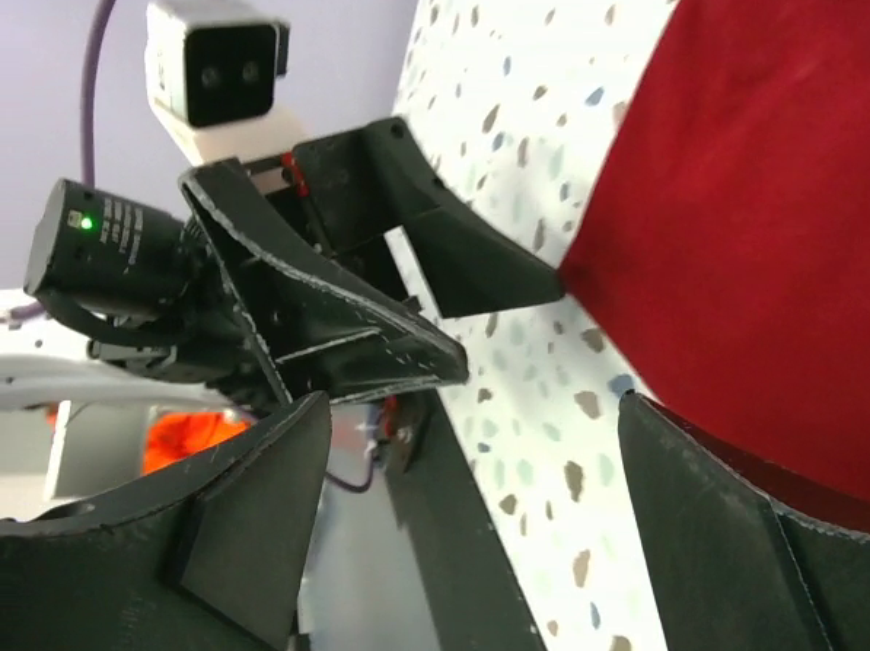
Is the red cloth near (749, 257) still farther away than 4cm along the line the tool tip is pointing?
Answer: Yes
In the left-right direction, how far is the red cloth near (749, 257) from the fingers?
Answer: 9.2cm to the right
